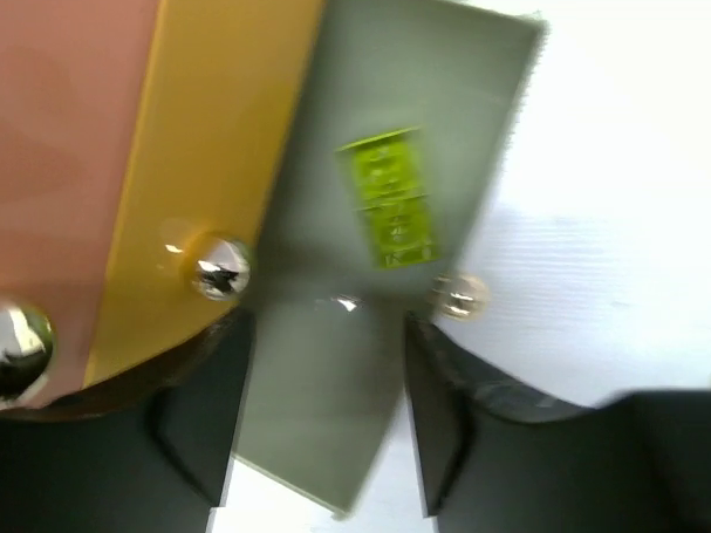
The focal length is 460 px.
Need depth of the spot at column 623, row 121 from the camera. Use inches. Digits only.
9.1

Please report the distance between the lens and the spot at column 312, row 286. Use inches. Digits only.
11.2

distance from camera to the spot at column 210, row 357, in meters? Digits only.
0.106

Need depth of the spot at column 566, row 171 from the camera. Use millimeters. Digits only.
242

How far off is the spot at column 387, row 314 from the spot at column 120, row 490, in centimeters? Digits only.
21.9

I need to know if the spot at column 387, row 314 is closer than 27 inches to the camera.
Yes

